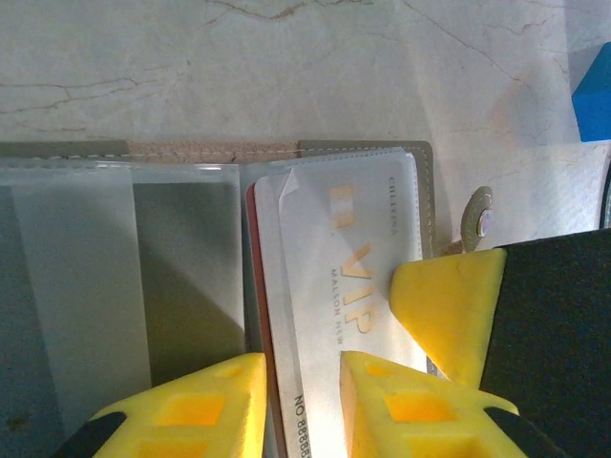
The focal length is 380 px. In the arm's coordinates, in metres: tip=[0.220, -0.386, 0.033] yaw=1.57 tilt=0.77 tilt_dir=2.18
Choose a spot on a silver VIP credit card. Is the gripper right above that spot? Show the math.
Silver VIP credit card: pixel (344, 258)
Where the gripper would land: (294, 367)
Gap right in the image ≈ 0.016 m
Gap up in the image ≈ 0.026 m
Image right, in the arm's axes = (cos(yaw), sin(yaw)) = (cos(1.57), sin(1.57)) = (0.001, 1.000)
Image up, in the arm's axes = (-sin(yaw), cos(yaw)) = (-1.000, 0.001)
Move = gap right × image right + gap up × image up = 0.016 × (0.001, 1.000) + 0.026 × (-1.000, 0.001) = (-0.026, 0.016) m
Goal = tip + move = (0.220, -0.386) + (-0.026, 0.016) = (0.194, -0.370) m
Distance to move = √((-0.026)² + 0.016²) = 0.031 m
Lined up (within 0.02 m)? 0.031 ≥ 0.02, so no
